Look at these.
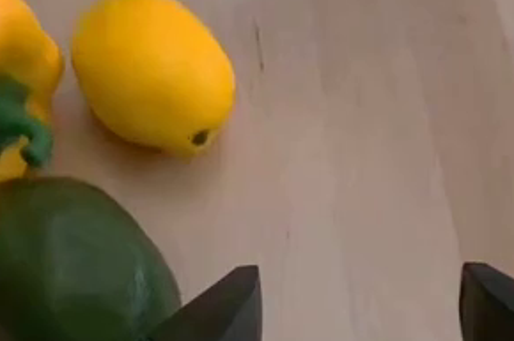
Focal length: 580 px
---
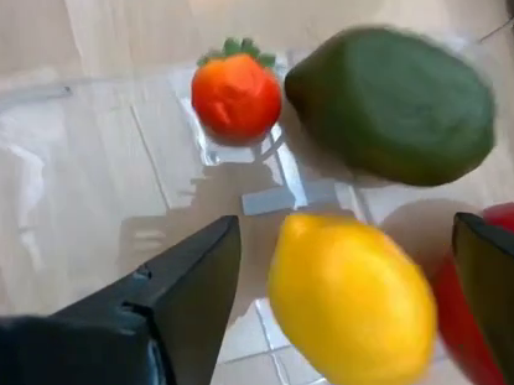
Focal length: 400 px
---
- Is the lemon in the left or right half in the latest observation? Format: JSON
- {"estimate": "right"}
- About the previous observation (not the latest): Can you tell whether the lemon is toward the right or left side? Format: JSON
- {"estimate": "left"}
